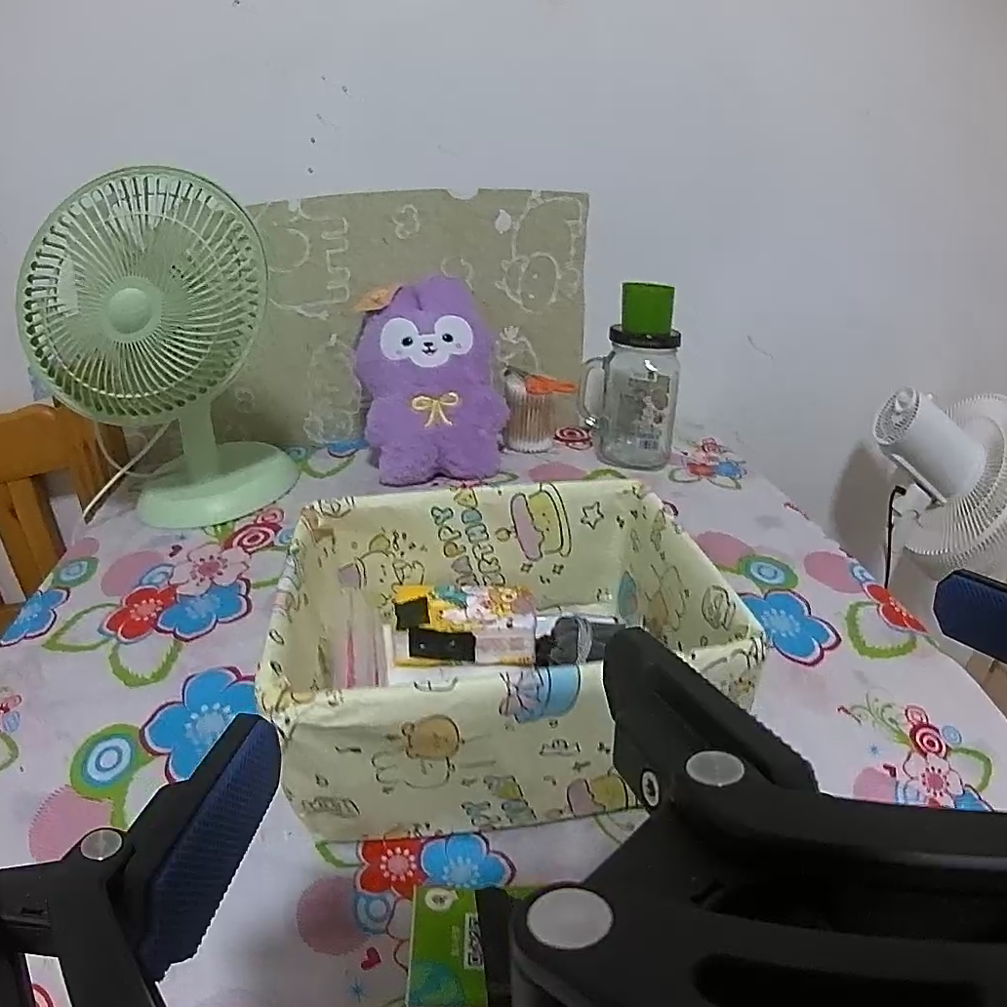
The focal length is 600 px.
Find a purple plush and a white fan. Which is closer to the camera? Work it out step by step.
Purple plush: at (431, 382), depth ≈ 54.6 cm
White fan: at (968, 470), depth ≈ 61.0 cm
Compare the depths: 54.6 < 61.0
Answer: purple plush
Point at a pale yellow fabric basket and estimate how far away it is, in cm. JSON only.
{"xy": [490, 754], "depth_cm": 21.6}
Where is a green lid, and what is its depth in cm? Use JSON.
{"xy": [647, 308], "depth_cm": 52.5}
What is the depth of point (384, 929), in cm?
21.1
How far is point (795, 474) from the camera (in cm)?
80.8
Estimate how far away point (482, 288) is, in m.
0.62
